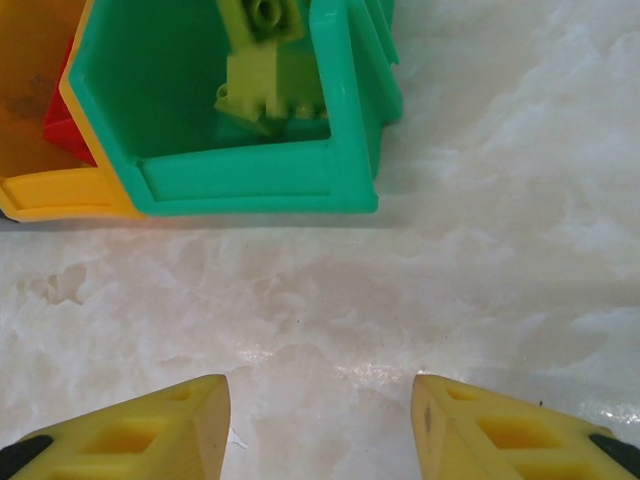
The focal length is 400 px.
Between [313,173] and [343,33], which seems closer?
[343,33]

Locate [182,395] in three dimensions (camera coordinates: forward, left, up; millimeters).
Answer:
(79, 28, -31)

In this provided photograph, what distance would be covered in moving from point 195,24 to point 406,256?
6.63 inches

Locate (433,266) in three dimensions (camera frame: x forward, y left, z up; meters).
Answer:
(0.158, -0.045, -0.010)

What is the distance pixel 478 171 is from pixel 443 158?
0.016 meters

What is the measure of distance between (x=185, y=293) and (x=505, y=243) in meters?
0.156

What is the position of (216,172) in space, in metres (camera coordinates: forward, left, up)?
(0.165, 0.043, 0.028)

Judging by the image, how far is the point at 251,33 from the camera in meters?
0.179

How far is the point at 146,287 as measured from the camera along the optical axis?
22.4cm

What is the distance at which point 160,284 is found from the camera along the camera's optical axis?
22.0 cm

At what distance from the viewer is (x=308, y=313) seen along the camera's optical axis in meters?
0.176

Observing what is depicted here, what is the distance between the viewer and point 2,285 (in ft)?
0.952

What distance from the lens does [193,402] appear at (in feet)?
0.244

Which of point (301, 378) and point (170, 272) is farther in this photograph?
point (170, 272)

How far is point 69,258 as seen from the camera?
0.867 feet

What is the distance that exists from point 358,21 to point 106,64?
0.112 m

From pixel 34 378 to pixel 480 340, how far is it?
262 mm

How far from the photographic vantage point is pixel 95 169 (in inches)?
7.77

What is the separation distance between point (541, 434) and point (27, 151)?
30.3 centimetres

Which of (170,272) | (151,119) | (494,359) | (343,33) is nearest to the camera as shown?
(343,33)

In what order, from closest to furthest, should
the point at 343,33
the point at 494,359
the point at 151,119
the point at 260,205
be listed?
the point at 343,33, the point at 494,359, the point at 260,205, the point at 151,119

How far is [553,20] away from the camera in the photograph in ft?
0.543
